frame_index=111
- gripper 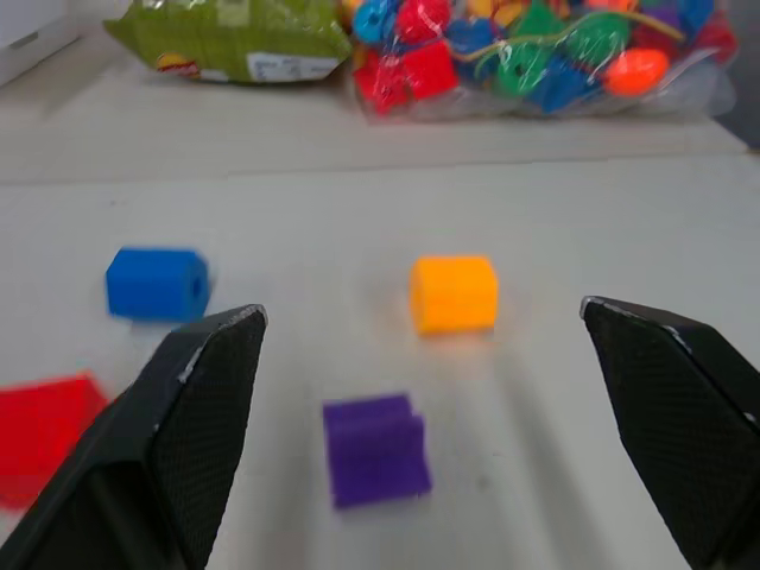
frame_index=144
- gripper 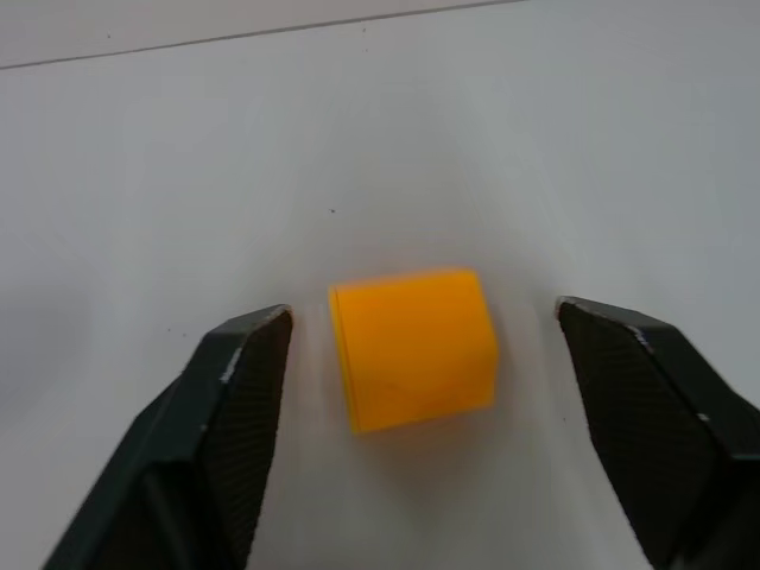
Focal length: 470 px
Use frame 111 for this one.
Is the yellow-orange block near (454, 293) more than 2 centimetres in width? Yes.
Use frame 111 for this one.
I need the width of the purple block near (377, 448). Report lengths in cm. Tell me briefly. Side to side, the width of the purple block near (377, 448) is about 3 centimetres.
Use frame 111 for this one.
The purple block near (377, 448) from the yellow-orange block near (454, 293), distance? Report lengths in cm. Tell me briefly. Straight-line distance, the purple block near (377, 448) to the yellow-orange block near (454, 293): 7 centimetres.
